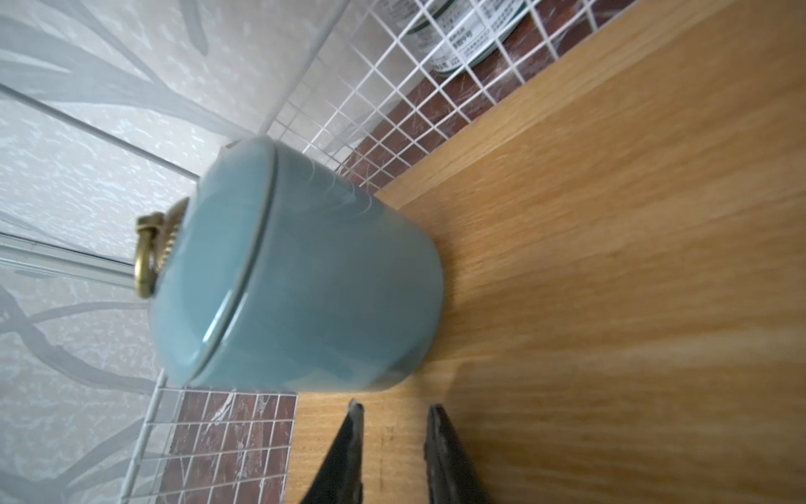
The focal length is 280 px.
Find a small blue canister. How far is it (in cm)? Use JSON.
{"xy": [289, 279], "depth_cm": 6.9}
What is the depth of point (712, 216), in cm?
6.5
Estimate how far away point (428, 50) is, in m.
0.16
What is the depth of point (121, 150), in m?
0.30
